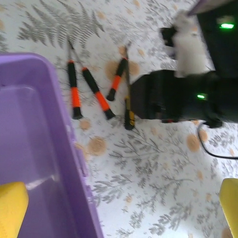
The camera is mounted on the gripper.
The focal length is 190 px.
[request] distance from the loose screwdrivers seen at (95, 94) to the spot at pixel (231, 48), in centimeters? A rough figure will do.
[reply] 21 cm
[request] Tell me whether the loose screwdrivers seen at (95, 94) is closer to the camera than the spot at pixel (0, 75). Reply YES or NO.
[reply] NO
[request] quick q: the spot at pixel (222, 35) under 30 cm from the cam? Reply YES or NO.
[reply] YES
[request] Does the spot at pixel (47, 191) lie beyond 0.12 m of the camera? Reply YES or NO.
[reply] YES
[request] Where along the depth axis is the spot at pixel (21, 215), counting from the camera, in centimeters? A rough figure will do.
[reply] 9 cm
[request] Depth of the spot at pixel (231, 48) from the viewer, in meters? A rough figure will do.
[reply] 0.15 m
